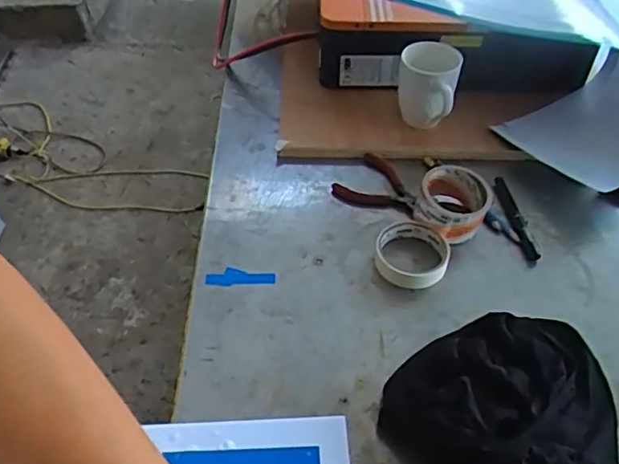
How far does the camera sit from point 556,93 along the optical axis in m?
0.915

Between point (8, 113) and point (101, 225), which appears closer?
point (101, 225)

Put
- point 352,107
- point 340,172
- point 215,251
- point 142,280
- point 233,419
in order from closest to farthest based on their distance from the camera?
point 233,419, point 215,251, point 340,172, point 352,107, point 142,280

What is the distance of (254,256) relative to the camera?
0.722 metres

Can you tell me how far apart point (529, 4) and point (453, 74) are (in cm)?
17.7

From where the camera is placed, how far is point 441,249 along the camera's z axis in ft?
2.348

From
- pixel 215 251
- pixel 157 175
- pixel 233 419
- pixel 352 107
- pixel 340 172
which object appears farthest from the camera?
pixel 157 175

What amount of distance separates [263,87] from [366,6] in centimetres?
20.7

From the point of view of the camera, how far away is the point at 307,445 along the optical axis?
55.6 centimetres

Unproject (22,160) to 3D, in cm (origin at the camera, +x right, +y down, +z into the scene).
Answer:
(-93.2, -23.3, 191.2)

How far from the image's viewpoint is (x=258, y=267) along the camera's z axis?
0.712 m

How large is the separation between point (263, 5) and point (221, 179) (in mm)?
512

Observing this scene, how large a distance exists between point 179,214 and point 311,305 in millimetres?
1200

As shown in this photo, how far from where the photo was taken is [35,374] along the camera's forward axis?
0.299 meters

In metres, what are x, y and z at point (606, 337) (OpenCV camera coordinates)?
(0.319, 0.114, 0.643)

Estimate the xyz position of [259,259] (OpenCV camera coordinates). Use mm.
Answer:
(-60, 34, 720)

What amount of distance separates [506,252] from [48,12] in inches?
88.07

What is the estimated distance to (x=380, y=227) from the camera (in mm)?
752

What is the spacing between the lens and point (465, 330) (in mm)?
621

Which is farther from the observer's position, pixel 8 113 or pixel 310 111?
pixel 8 113

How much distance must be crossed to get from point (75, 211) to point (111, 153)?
12.23 inches

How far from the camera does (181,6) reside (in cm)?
261.8
